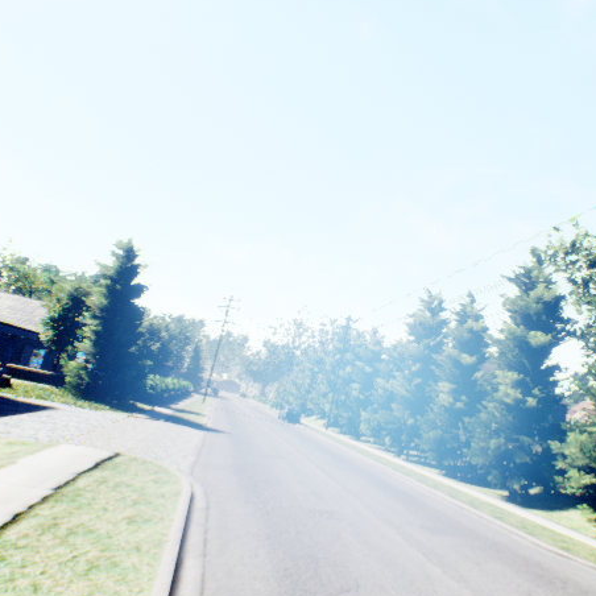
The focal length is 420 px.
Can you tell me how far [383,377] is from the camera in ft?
114

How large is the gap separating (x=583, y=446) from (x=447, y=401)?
9.92 metres

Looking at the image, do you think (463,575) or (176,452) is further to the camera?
(176,452)

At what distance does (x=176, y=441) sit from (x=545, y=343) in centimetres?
1592

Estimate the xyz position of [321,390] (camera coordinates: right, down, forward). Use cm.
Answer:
(297, 1141, 4996)

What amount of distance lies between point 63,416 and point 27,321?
133 ft

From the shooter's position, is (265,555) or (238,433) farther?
(238,433)

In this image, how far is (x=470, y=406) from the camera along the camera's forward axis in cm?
2300

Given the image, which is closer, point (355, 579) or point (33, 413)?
point (355, 579)

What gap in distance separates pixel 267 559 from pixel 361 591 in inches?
56.9

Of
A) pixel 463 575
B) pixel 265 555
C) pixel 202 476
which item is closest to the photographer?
pixel 265 555

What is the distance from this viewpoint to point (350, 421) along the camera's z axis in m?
38.5

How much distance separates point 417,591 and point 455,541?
150 inches

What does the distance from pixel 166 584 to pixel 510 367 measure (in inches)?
728

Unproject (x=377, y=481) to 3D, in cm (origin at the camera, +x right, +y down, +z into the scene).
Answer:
(307, 704, 1539)

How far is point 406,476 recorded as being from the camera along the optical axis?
17786mm

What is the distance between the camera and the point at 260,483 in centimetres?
1113

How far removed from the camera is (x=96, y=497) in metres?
7.20

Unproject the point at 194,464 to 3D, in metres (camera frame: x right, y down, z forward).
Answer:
(-2.84, 4.75, 11.94)

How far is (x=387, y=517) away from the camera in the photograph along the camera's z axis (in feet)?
32.6

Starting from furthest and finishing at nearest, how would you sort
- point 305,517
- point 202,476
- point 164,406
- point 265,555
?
point 164,406 > point 202,476 > point 305,517 > point 265,555

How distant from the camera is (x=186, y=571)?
5265mm

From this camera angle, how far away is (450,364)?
24.0m
